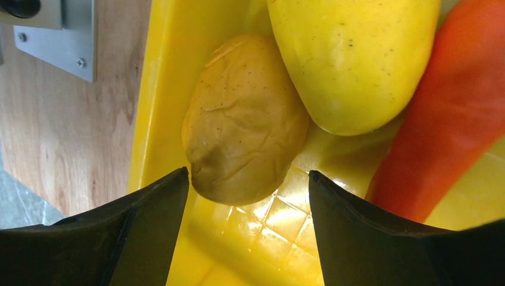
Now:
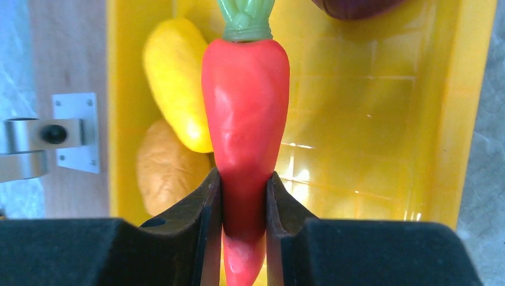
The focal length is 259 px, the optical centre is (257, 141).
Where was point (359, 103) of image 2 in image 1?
out of view
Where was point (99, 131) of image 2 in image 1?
[96, 14]
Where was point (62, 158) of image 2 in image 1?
[24, 38]
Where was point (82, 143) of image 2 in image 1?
[63, 24]
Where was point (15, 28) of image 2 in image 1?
out of view
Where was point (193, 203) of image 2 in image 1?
on the gripper
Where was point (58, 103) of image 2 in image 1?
out of view
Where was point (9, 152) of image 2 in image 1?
out of view
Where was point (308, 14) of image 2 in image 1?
out of view
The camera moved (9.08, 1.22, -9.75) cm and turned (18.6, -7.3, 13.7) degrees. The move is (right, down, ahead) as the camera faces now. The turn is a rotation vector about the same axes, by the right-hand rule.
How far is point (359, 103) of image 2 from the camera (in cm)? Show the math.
Same point in image 1: out of view, so can't triangulate
Depth by eye ≈ 18.0 cm
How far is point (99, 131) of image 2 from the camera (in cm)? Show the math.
Same point in image 1: (96, 14)
Lens distortion: small
Corrected for the turn = (96, 14) rotated by (-18.6, 7.3, -13.7) degrees = (136, 142)
Shift in x = 136 - 99 = 37 px
Pixels from centre = 136 - 257 = -121 px
Depth = (focal length × move right - pixels from centre × move ahead) / shift = (259 × 9.08 - (-121) × (-9.75)) / 37 = (2351.72 - 1179.75) / 37 = 1171.97 / 37 = 31.7 cm
